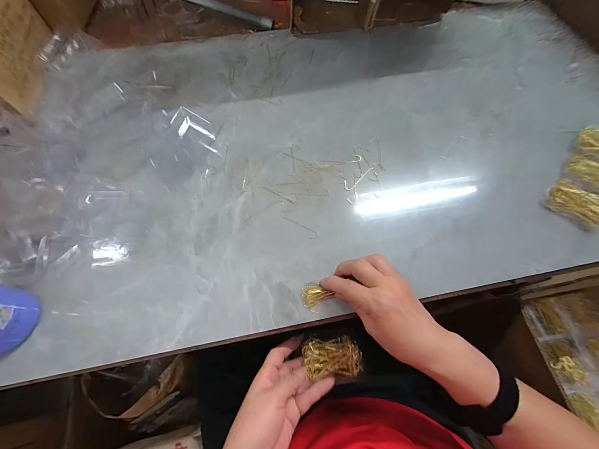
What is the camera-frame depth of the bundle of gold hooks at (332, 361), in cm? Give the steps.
Edge pixels: (302, 358), (362, 358)
True span across the line of sight ≈ 7.8 cm
Apparent span = 362 − 302 = 60 px
Focal length ≈ 260 px
Depth = focal length × true span / apparent span = 260 × 7.8 / 60 = 33.8 cm
